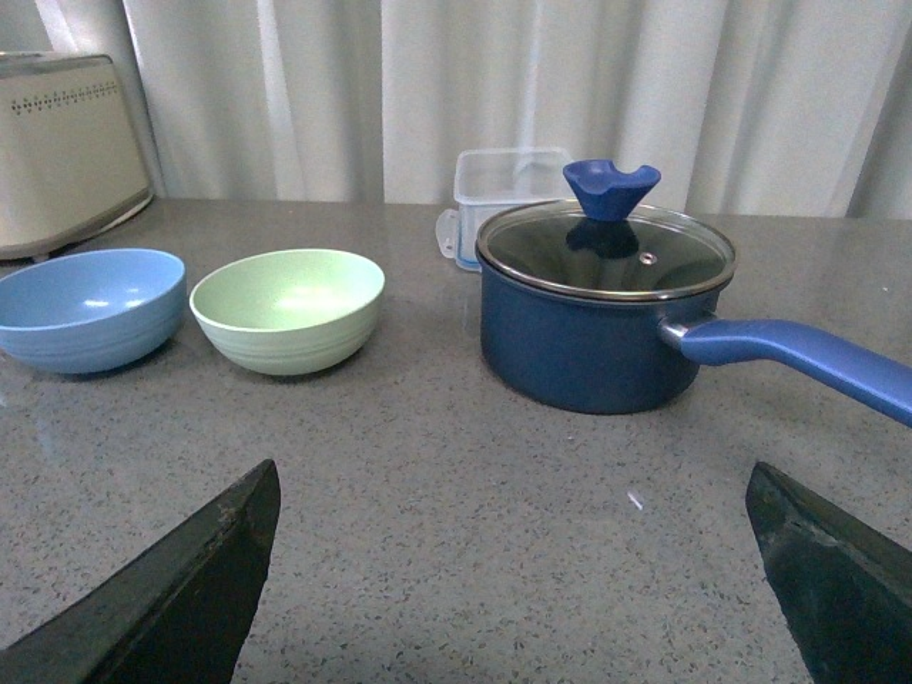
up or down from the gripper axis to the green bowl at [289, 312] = down
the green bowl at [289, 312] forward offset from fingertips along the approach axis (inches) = 12.9
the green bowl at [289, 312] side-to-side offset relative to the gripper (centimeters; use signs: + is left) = 14.2
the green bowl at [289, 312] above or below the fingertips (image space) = above
